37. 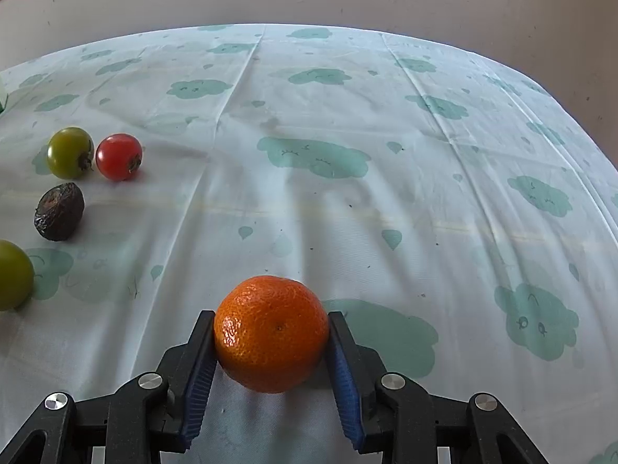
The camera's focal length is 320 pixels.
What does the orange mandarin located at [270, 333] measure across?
3.7 centimeters

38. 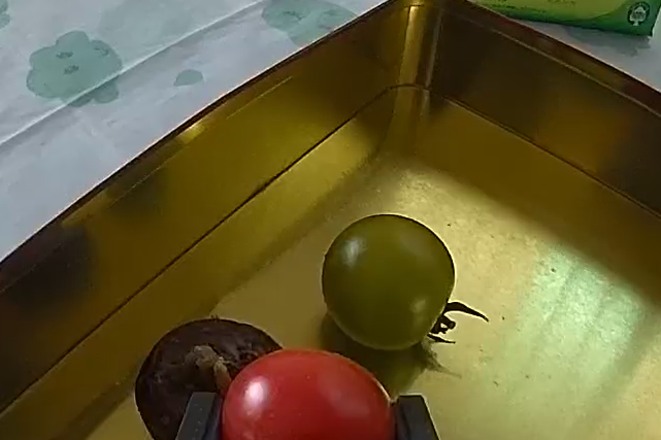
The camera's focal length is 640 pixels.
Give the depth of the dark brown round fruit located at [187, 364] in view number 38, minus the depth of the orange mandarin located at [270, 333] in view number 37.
5.5 centimeters

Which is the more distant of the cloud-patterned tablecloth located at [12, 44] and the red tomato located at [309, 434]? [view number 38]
the cloud-patterned tablecloth

